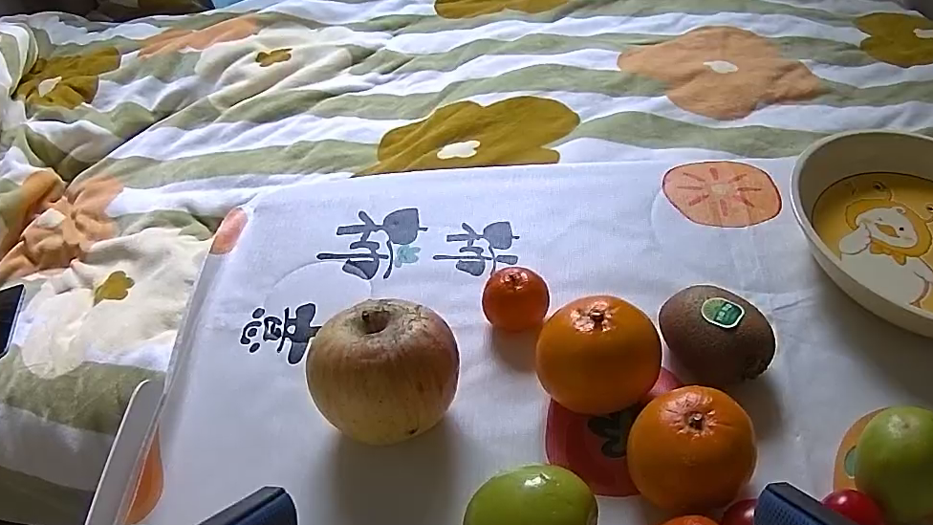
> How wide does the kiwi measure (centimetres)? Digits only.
4.8
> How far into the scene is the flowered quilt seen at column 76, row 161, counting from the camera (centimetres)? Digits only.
95.2
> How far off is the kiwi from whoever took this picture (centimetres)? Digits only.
34.4
